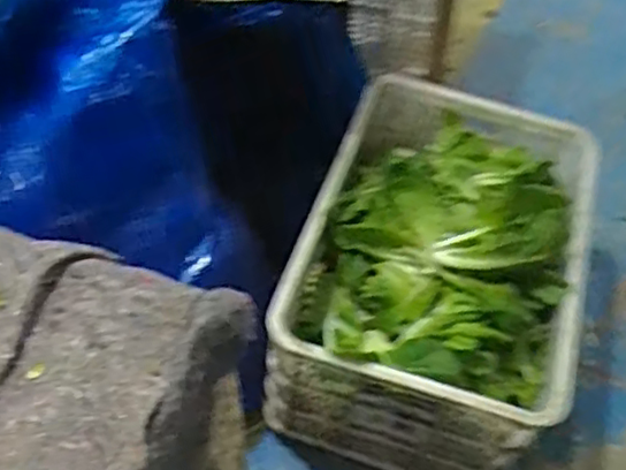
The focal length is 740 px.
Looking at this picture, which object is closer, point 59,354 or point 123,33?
point 59,354

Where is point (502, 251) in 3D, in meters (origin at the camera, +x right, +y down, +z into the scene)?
(0.271, 0.023, 1.082)

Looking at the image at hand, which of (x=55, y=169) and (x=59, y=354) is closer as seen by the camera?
(x=59, y=354)

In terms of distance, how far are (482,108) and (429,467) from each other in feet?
1.94

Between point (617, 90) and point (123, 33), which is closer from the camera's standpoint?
point (123, 33)

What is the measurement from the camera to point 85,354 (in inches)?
28.95

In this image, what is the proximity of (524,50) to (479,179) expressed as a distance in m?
0.62

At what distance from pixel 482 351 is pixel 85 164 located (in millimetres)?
610

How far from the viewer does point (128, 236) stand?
1.04m

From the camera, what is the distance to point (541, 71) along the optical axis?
1.73 m

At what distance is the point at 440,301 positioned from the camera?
3.606ft

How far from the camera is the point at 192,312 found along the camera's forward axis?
762mm

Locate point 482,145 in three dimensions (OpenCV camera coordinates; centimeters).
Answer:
(29.6, -15.6, 130.9)

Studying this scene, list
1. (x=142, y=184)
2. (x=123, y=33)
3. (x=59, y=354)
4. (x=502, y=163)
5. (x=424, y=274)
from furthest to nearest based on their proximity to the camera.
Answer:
(x=502, y=163) → (x=424, y=274) → (x=142, y=184) → (x=123, y=33) → (x=59, y=354)

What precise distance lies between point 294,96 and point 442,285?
1.424ft

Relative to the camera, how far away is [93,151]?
3.223 feet

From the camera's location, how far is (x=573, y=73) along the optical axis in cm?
176.5

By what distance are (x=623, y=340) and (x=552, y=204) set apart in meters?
0.43

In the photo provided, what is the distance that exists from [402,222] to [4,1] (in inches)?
25.18

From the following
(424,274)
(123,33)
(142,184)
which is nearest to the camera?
(123,33)

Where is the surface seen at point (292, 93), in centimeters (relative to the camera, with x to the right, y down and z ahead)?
(-3.5, -24.8, 129.6)

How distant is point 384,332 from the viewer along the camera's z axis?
3.731 ft

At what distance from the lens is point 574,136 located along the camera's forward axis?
4.329ft
